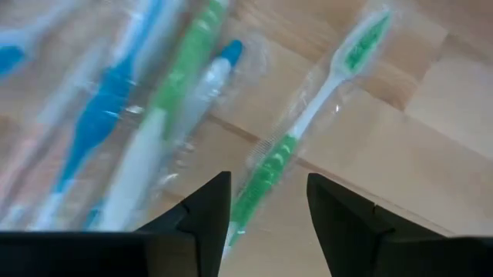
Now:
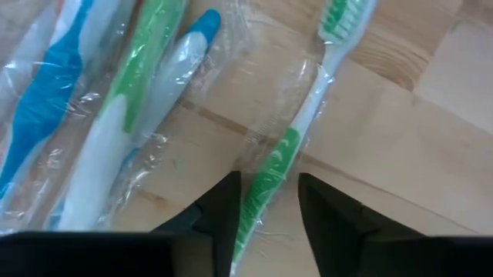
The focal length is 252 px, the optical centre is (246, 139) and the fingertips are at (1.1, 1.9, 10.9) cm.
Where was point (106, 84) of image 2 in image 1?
[148, 100]
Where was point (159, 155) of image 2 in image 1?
[186, 160]
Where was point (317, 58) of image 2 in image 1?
[321, 80]
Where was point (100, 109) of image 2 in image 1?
[142, 121]
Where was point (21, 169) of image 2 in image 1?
[79, 168]
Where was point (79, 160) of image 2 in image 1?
[121, 163]
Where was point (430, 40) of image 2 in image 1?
[418, 69]
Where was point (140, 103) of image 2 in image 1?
[175, 116]
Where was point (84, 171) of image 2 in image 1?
[124, 173]
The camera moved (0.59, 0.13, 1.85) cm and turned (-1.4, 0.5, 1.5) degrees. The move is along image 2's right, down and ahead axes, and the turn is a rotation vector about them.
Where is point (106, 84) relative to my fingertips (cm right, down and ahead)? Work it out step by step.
Same point in image 1: (148, 100)
Lens distortion: small
Without the rotation = (148, 100) rotated by (1.4, -0.5, -1.5) degrees = (144, 96)
Disparity in x = 144 − 106 = 38 px
Pixels from centre = 144 − 246 = -102 px
Depth = (focal length × move right − pixels from centre × move ahead) / disparity = (252 × 0.59 − (-102) × 1.85) / 38 = (148.68 − (-188.7)) / 38 = 337.38 / 38 = 8.9 cm
Right of the camera = (x − centre x) × depth / focal length = (106 − 246) × 8.9 / 252 = -4.9 cm
Down from the camera = (y − centre y) × depth / focal length = (84 − 139) × 8.9 / 252 = -1.9 cm
Offset = (right, down, depth) − fingertips = (-4.9, -1.9, 8.9) − (1.1, 1.9, 10.9) = (-6.0, -3.8, -2.0) cm
Between the fingers? no
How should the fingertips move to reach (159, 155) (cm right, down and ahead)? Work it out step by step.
Same point in image 1: (186, 160)
Lens distortion: small
Without the rotation = (186, 160) rotated by (1.4, -0.5, -1.5) degrees = (184, 155)
Disparity in x = 184 − 159 = 25 px
Pixels from centre = 184 − 246 = -62 px
Depth = (focal length × move right − pixels from centre × move ahead) / disparity = (252 × 0.59 − (-62) × 1.85) / 25 = (148.68 − (-114.7)) / 25 = 263.38 / 25 = 10.5 cm
Right of the camera = (x − centre x) × depth / focal length = (159 − 246) × 10.5 / 252 = -3.6 cm
Down from the camera = (y − centre y) × depth / focal length = (155 − 139) × 10.5 / 252 = 0.7 cm
Offset = (right, down, depth) − fingertips = (-3.6, 0.7, 10.5) − (1.1, 1.9, 10.9) = (-4.7, -1.2, -0.4) cm
Between the fingers? maybe
